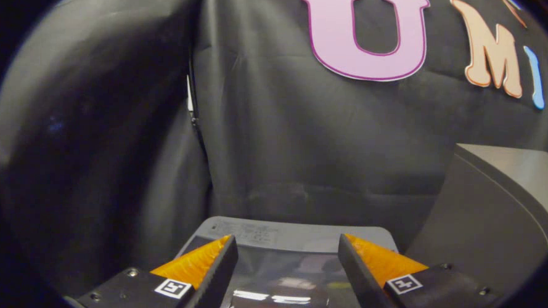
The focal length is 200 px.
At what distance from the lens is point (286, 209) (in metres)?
0.330

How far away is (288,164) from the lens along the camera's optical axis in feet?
0.994

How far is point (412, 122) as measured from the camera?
238 millimetres

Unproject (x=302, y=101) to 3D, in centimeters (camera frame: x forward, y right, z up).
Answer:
(26.5, 3.9, 8.2)

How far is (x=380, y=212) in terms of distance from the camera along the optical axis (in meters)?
0.295

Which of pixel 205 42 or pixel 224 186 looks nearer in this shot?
pixel 205 42

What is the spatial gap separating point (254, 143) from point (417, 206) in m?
0.305

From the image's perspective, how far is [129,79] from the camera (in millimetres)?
205

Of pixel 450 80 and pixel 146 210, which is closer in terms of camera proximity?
pixel 450 80

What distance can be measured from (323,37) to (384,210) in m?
0.324

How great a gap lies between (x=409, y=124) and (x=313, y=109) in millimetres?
144

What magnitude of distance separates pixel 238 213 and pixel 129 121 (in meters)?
0.257

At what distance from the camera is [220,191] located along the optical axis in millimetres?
345

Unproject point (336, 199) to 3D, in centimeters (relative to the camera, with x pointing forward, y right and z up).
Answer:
(30.4, 9.9, -8.3)

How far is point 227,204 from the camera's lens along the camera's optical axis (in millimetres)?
350

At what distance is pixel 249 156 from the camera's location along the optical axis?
314 millimetres

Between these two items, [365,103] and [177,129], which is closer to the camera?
[365,103]

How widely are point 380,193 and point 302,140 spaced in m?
0.158

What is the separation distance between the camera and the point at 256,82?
270 mm

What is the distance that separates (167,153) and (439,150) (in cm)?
43.5

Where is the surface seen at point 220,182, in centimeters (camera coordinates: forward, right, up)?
(33.9, -9.2, -5.6)
